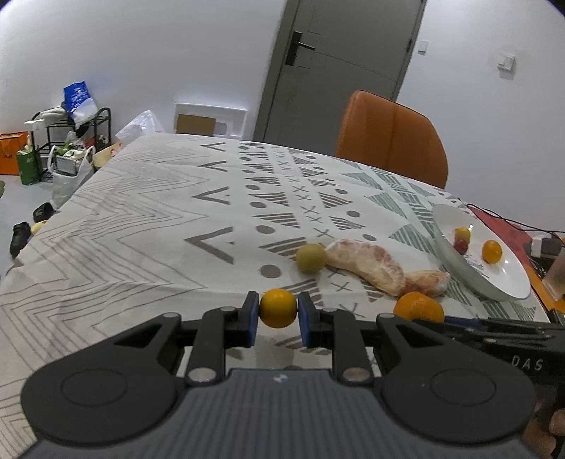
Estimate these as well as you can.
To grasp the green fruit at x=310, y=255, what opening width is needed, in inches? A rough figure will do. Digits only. 1
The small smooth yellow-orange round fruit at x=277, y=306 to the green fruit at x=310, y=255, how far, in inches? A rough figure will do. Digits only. 4
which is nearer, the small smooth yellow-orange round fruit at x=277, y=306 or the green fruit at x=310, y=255 small smooth yellow-orange round fruit
